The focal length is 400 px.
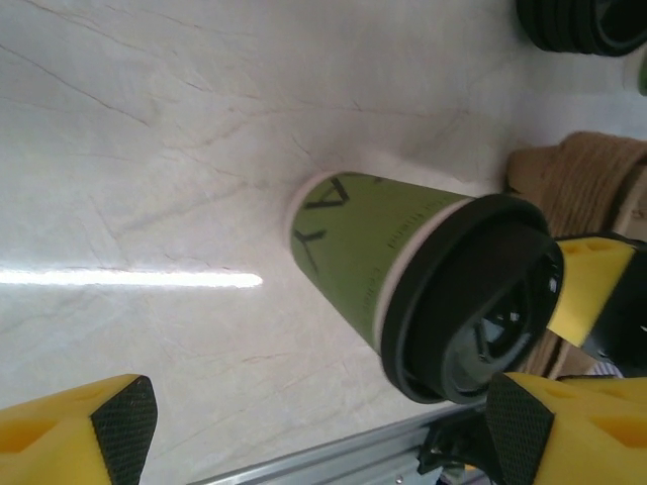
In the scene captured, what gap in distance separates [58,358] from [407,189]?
0.175m

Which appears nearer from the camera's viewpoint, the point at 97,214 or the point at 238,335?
the point at 97,214

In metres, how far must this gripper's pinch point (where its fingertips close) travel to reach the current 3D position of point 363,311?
0.060

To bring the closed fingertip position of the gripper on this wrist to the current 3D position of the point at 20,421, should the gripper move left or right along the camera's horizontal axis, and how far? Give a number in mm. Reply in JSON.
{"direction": "left", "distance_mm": 53}

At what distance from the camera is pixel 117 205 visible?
0.558 ft

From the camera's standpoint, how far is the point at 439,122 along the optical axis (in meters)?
0.262

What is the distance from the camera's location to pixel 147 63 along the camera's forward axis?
157 millimetres

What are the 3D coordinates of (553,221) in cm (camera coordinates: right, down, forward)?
(16.5, -1.5, 27.6)

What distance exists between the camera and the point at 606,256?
0.185 meters

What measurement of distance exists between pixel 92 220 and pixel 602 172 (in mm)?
294

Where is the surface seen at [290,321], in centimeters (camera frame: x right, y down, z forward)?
(-1.7, 5.0, 25.4)

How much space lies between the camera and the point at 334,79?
0.206 metres

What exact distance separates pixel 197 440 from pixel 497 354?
0.626 feet

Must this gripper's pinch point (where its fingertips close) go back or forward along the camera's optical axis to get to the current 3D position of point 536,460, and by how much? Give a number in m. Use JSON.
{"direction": "back", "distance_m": 0.019}

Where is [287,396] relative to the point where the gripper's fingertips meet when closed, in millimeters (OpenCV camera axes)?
(-22, 72, 186)

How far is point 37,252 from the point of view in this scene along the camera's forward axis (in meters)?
0.159

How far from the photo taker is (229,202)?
19.9 cm

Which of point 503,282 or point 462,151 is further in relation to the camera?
point 462,151

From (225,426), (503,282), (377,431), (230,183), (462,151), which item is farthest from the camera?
(377,431)

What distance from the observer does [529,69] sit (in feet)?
0.965

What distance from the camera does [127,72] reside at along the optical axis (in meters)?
0.154

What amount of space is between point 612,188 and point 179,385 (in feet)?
0.946

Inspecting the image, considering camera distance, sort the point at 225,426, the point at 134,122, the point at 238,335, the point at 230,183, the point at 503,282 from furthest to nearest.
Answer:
the point at 225,426
the point at 238,335
the point at 230,183
the point at 134,122
the point at 503,282

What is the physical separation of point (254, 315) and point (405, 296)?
125mm

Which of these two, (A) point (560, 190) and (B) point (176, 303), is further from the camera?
(A) point (560, 190)

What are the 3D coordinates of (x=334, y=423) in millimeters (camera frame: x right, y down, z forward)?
(13, 147, 323)

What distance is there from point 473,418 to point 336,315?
29.6 cm
